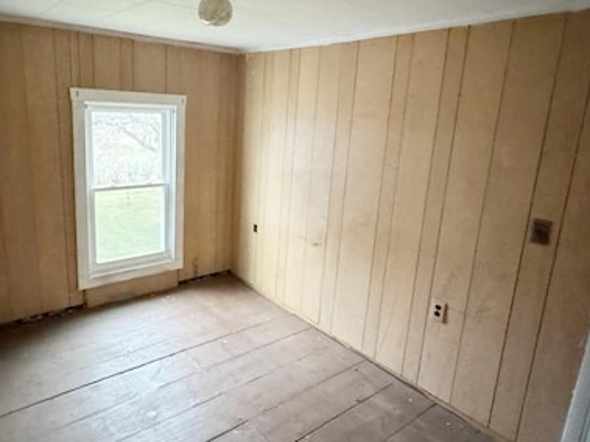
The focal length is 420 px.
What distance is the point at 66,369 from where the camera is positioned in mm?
2469

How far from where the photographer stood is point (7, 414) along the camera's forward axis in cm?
206

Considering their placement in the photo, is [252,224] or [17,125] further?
[252,224]

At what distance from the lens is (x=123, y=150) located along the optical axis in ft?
10.3

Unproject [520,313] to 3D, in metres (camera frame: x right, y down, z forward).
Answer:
(1.06, 0.44, 2.26)

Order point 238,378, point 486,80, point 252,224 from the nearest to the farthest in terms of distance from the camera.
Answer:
point 486,80, point 238,378, point 252,224

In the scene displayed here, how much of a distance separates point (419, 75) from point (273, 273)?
77.8 inches

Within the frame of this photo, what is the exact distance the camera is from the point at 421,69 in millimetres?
2432

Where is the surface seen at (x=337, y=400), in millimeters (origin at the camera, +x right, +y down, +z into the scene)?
(213, 1020, 2546)

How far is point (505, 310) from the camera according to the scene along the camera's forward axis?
231 cm

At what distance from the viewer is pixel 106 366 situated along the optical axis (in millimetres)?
2550

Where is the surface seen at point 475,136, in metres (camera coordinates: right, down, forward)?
(0.90, -0.44, 2.29)

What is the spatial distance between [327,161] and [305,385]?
1473 mm

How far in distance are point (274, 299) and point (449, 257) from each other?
5.41 ft

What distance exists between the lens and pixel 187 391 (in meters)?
2.43

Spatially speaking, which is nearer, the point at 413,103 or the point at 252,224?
the point at 413,103

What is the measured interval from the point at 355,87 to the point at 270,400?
198cm

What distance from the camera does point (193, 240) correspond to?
3741mm

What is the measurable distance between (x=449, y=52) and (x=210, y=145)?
2.02 m

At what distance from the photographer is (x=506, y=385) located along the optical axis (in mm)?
2367

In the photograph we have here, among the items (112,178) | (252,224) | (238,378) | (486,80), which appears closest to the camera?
(486,80)

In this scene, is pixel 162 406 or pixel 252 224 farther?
pixel 252 224

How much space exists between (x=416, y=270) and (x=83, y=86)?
2523 millimetres
